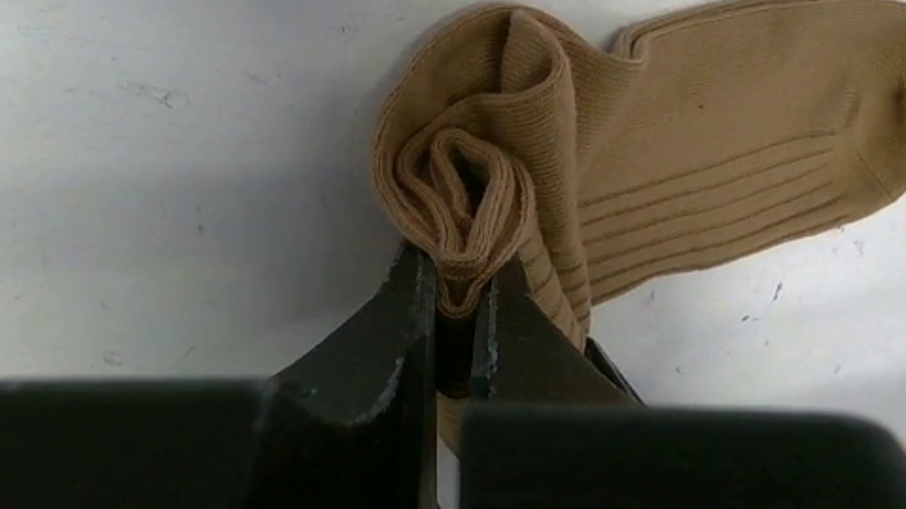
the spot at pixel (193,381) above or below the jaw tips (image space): Below.
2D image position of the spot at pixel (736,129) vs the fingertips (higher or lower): Higher.
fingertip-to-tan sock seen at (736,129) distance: 10 cm.
